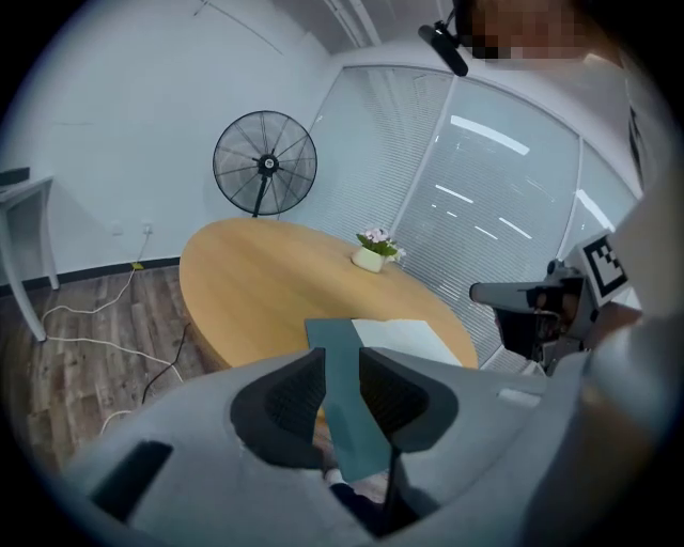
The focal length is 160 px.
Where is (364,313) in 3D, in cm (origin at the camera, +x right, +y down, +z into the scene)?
(4.8, 9.2, 32.9)

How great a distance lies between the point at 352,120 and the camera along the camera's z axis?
1.051 meters

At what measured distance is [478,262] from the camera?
0.836m

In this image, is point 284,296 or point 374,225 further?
point 374,225

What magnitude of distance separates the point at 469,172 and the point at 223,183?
1.635m

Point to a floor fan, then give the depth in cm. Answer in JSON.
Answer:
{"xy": [263, 165], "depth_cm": 100.1}

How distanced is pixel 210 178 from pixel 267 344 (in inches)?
59.12

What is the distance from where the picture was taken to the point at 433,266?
97.4 centimetres

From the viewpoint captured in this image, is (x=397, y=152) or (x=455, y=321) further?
(x=397, y=152)

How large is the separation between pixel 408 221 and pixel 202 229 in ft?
3.530

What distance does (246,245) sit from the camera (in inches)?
15.26

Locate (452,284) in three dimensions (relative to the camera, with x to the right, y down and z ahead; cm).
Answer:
(71.9, 9.6, 92.7)

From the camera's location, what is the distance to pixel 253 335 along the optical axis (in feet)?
0.572

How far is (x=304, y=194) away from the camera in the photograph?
1.205 meters

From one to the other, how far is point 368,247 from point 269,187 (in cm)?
101.4

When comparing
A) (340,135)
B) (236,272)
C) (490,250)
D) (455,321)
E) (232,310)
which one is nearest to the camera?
(232,310)

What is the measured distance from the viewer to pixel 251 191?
1.078 metres

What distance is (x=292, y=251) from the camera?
48.1cm

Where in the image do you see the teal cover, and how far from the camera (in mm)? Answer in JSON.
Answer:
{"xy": [339, 344], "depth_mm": 213}
